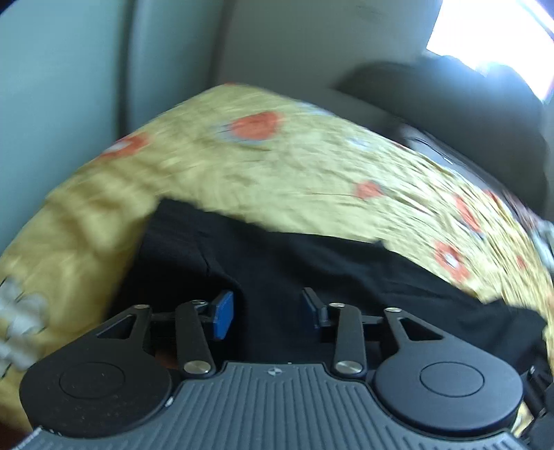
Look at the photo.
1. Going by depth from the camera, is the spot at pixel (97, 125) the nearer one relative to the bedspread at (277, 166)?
no
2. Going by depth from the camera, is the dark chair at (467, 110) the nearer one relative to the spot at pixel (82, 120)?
no
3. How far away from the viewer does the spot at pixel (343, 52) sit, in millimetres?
1137 mm
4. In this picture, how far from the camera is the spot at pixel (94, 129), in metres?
0.649 m
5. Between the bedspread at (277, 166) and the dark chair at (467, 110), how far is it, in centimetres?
148.9 cm
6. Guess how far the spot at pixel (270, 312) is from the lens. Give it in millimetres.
230 mm
